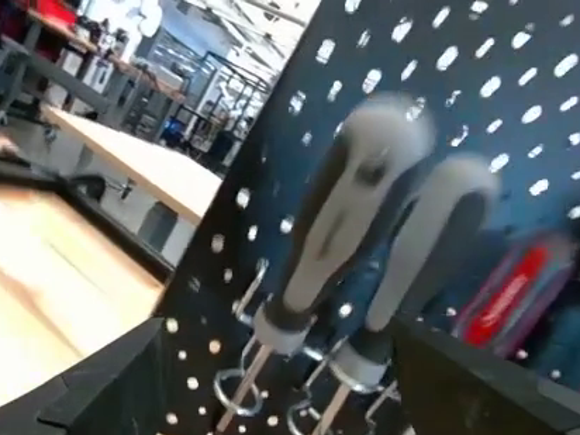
Distance from the jaw tips to the screwdriver at (x=459, y=190) along the approach axis in centimetres?
About 7.7 cm along the axis.

Determine the lateral and vertical displacement of the end effector required to align it with the screwdriver at (x=459, y=190) in the tool frame. Report lengths in centimetres.
Move 7.6 cm right and 1.8 cm up.

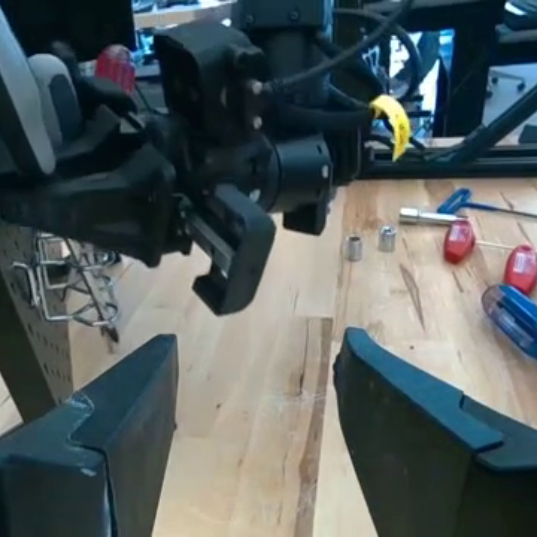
Distance from the jaw tips to the screwdriver at (x=533, y=328) along the approach axis in centimetres?
About 20.2 cm along the axis.

